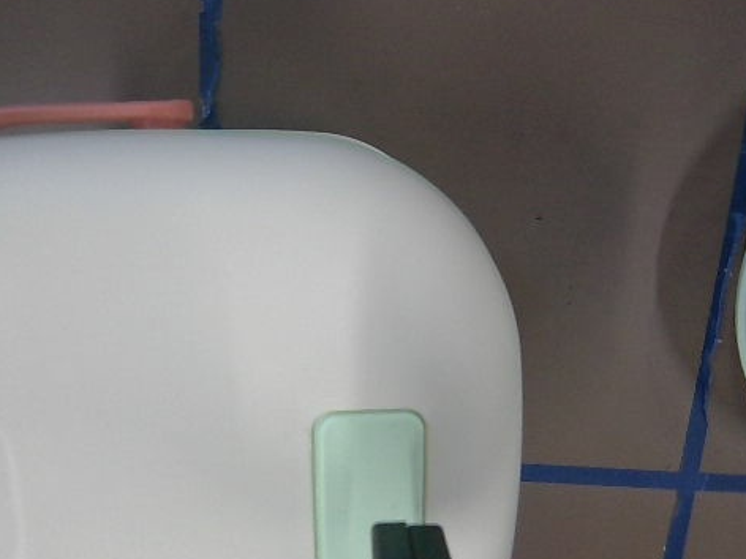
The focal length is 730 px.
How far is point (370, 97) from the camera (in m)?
0.32
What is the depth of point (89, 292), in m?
0.17
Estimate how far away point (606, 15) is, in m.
0.31
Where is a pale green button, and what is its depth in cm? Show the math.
Location: (369, 450)
Edge pixels: (315, 498), (422, 498)
Apparent size = 422 − 315 = 107 px
True size ≈ 2.7 cm
Distance from the camera = focal length × true size ÷ apparent size = 730 × 2.7 ÷ 107 = 18.4 cm
